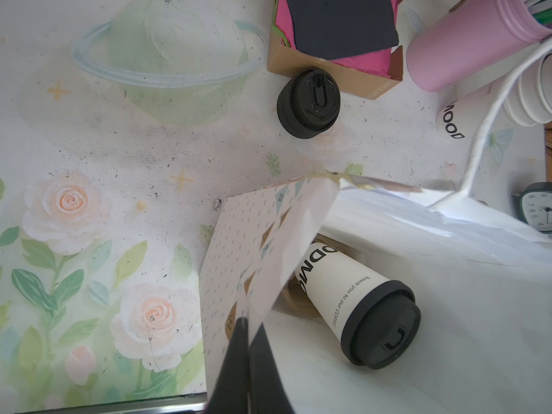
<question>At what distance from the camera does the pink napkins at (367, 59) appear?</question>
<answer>38.4 cm</answer>
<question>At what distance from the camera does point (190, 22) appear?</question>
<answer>32.8 cm</answer>
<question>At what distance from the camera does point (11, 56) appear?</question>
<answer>24.7 cm</answer>
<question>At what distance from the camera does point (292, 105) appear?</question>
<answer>34.0 cm</answer>
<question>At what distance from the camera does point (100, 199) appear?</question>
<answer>27.5 cm</answer>
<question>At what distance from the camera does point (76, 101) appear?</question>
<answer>27.0 cm</answer>
